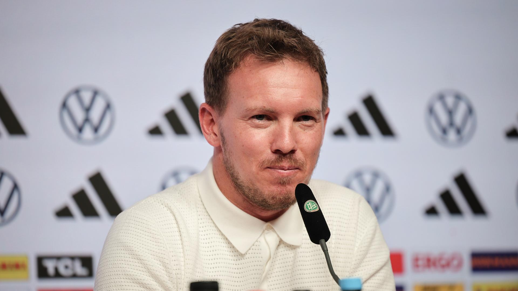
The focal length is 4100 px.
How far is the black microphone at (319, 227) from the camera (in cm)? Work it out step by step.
Opposite edges: (299, 183), (338, 283)
True size parallel to the image plane ~ 13.9 cm
Apparent size = sqrt((338 - 299)**2 + (283 - 183)**2) = 107 px
Distance = focal length * true size / apparent size = 4100 * 13.9 / 107 = 532.6 cm
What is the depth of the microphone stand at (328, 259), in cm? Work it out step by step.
Opposite edges: (321, 239), (337, 284)
True size parallel to the image plane ~ 6.2 cm
Apparent size = sqrt((337 - 321)**2 + (284 - 239)**2) = 48 px
Distance = focal length * true size / apparent size = 4100 * 6.2 / 48 = 529.6 cm
